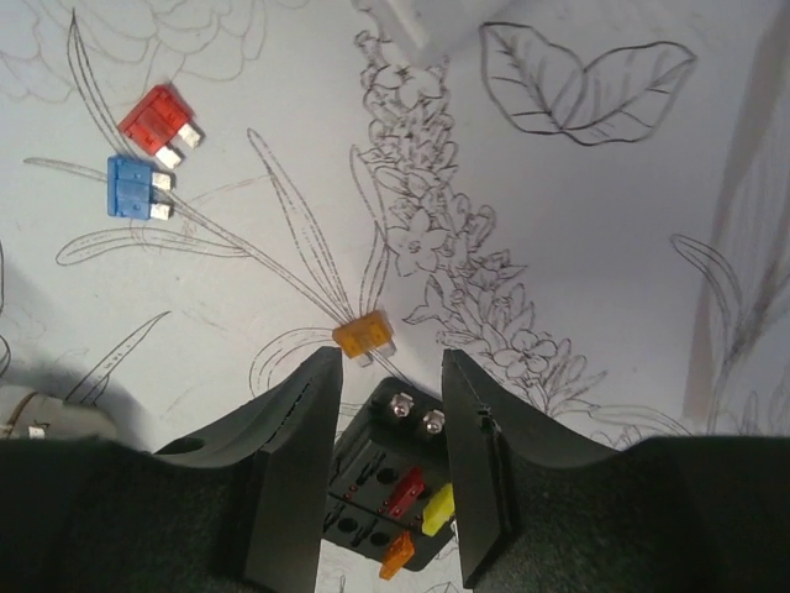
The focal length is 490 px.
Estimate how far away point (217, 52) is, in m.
0.142
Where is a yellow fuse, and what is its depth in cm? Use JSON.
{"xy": [440, 509], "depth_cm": 18.0}
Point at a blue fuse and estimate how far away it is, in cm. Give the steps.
Pixel: (132, 179)
Edges: (108, 187), (169, 187)
Size in pixels = 169 − 108 = 61 px
Actual size ≈ 1.8 cm
Depth = focal length × actual size ÷ size in pixels = 490 × 1.8 ÷ 61 = 14.5 cm
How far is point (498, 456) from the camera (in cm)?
7.2
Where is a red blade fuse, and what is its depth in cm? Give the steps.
Pixel: (161, 117)
Edges: (143, 150), (184, 105)
Size in pixels = √((184 − 143)² + (150 − 105)²) = 61 px
Actual size ≈ 1.9 cm
Depth = focal length × actual size ÷ size in pixels = 490 × 1.9 ÷ 61 = 15.3 cm
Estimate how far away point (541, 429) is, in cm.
8.4
